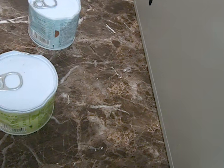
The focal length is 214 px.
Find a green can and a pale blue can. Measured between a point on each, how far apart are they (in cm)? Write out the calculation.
Green can: pixel (19, 91), depth ≈ 22.8 cm
Pale blue can: pixel (53, 16), depth ≈ 29.8 cm
Difference in the image plane ≈ 9.4 cm
Depth difference = 29.8 − 22.8 = 7.0 cm
Straight-line distance = √(difference in the image plane² + depth difference²) = √(9.4² + 7.0²) = 11.7 cm
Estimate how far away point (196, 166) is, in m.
0.258
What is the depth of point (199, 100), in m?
0.259
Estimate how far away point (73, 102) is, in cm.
30.9
